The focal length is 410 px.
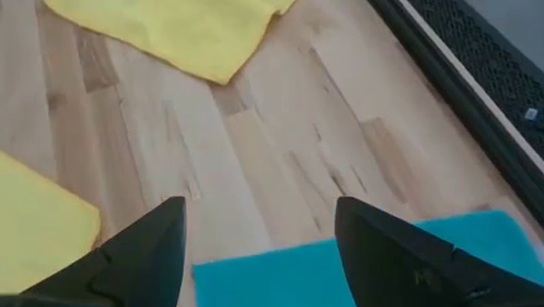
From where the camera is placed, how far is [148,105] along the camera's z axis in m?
0.434

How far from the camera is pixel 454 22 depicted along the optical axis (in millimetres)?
883

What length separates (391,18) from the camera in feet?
1.634

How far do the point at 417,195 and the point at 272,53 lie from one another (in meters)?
0.218

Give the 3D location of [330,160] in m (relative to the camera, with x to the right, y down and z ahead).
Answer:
(0.055, 0.007, 0.412)

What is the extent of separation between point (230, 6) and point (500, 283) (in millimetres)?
486

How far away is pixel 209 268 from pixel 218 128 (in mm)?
142

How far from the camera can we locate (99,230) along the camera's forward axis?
0.362m

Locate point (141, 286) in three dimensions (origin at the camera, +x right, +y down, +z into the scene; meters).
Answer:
(-0.021, 0.021, 0.065)

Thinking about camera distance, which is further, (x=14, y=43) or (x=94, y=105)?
(x=14, y=43)

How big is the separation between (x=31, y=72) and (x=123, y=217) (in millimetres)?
223

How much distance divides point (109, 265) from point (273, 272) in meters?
0.303

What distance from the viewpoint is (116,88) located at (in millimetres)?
443

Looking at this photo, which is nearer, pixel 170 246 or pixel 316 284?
pixel 170 246

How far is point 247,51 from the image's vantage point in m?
0.474

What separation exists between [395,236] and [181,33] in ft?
1.471

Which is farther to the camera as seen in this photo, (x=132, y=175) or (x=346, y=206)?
(x=132, y=175)

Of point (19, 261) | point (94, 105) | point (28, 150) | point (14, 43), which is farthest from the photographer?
point (14, 43)

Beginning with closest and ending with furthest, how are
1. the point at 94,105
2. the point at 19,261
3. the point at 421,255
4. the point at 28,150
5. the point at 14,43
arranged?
the point at 421,255 → the point at 19,261 → the point at 28,150 → the point at 94,105 → the point at 14,43

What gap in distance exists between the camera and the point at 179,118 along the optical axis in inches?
16.82

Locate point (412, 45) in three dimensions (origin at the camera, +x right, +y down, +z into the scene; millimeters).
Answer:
(155, -121, 476)

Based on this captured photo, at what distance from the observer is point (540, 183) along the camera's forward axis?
0.397 metres

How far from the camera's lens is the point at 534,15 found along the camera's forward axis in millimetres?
1722
